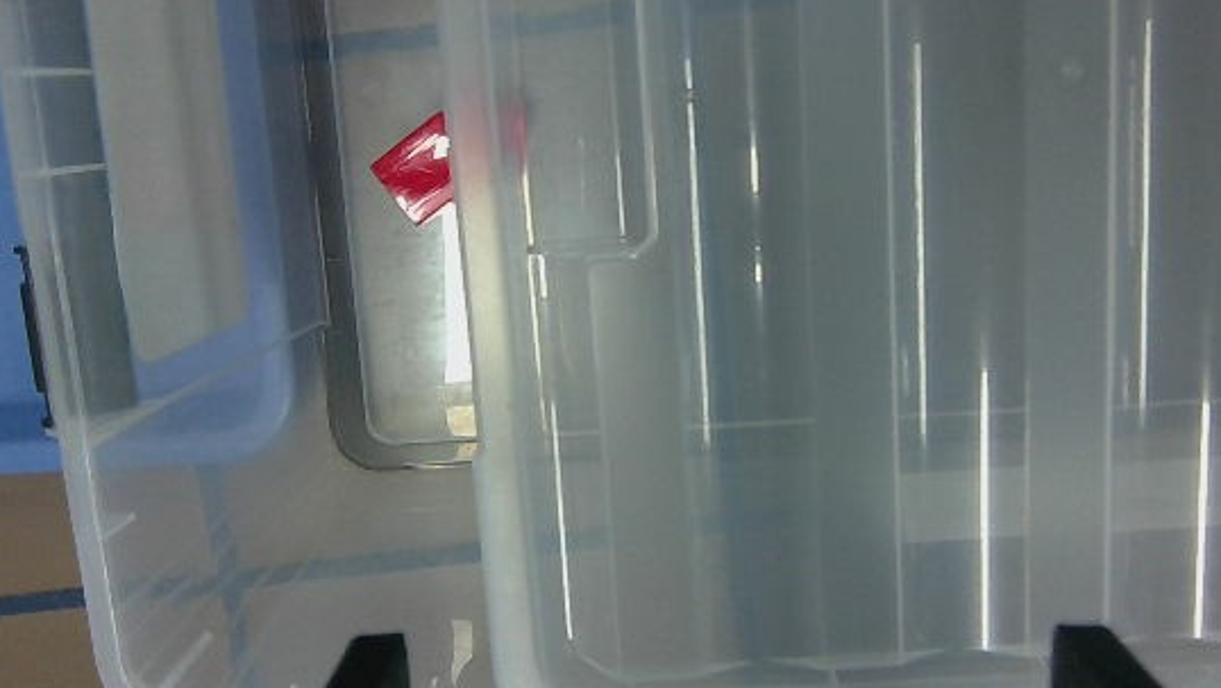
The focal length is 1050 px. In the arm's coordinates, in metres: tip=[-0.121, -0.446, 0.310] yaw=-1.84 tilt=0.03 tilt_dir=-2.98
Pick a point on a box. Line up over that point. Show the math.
Box: at (137, 680)
Spot straight below the gripper: (666, 308)
Gap right in the picture ≈ -0.159 m
Gap up in the picture ≈ -0.076 m
Picture right, in the arm's axes = (cos(yaw), sin(yaw)) = (cos(-1.84), sin(-1.84)) = (-0.266, -0.964)
Picture up, in the arm's axes = (-sin(yaw), cos(yaw)) = (0.964, -0.266)
Move = gap right × picture right + gap up × picture up = -0.159 × (-0.266, -0.964) + (-0.076) × (0.964, -0.266) = (-0.031, 0.173) m
Target = tip + move = (-0.121, -0.446) + (-0.031, 0.173) = (-0.152, -0.273) m
Distance to move = √((-0.031)² + 0.173²) = 0.176 m
Lined up before moving (within 0.02 m)? 0.176 ≥ 0.02, so no
